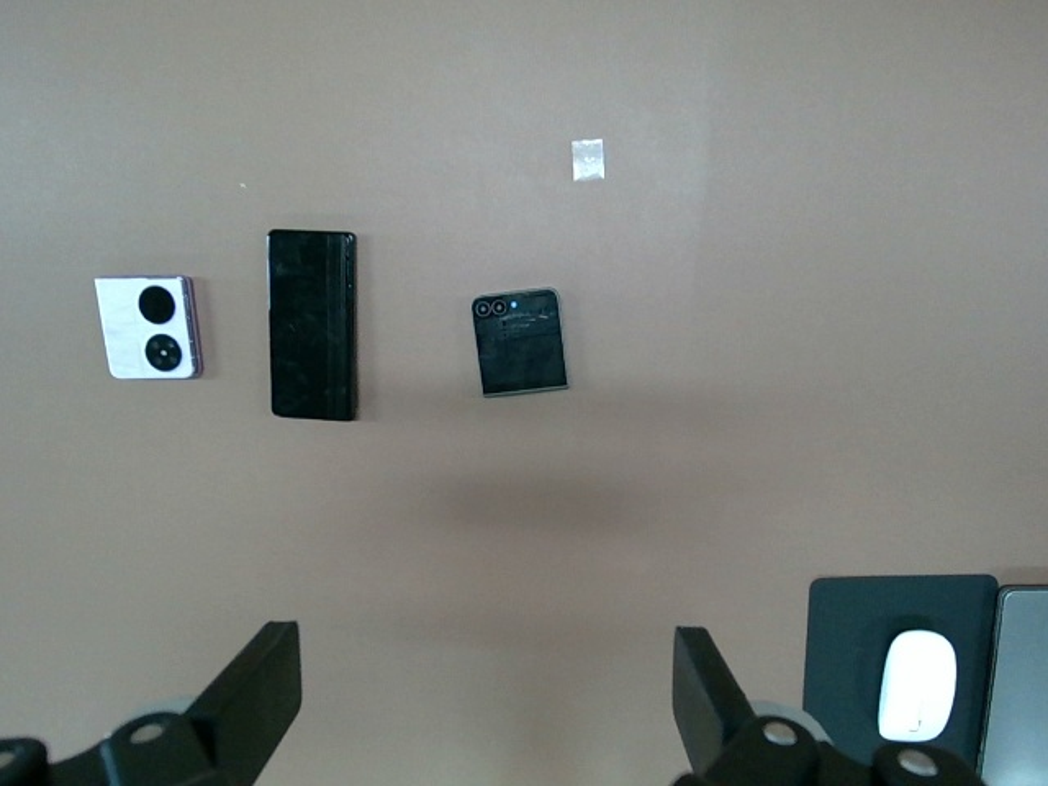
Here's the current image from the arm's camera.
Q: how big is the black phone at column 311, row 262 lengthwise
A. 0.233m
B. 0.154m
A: B
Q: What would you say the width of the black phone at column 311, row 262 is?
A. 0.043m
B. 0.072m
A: B
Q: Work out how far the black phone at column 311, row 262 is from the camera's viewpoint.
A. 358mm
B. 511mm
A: B
